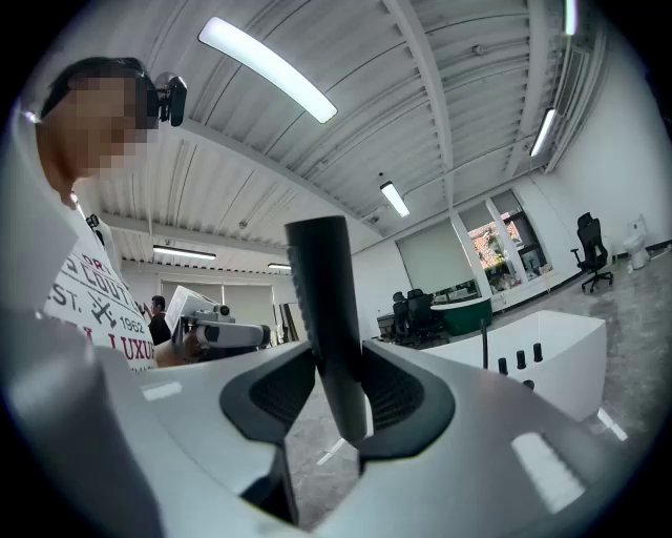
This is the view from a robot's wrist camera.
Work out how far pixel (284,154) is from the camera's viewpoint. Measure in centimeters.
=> about 150.9 centimeters
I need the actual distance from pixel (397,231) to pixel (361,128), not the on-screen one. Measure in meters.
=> about 2.857 meters
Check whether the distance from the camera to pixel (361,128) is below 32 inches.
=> nope
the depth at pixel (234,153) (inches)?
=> about 45.9 inches
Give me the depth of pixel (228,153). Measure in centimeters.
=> about 114.3 centimeters
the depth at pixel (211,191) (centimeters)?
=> about 158.7 centimeters
